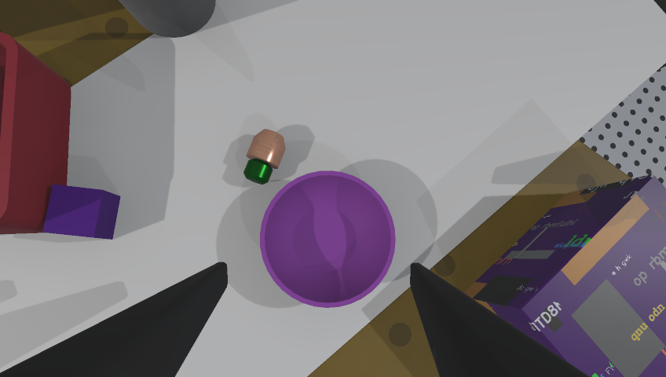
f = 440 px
> sideways and vertical correction to aim the gripper at the box seen at (590, 280)? In m, please. No need to be exact. Answer in JSON. Positive means right and up.
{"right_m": 0.14, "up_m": -0.03}
> wrist camera vertical offset from the gripper axis to the plug
In m, please. No need to be exact. Answer in JSON. Count up as positive.
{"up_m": 0.03}
> Should the TCP slide left or right to align with the cube seen at (82, 212)? Answer in JSON.
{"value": "left"}
> Which direction and how far sideways to align the fingertips with the plug? In m, please. No need to be exact. Answer in JSON. Use signs: + is right.
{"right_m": -0.04}
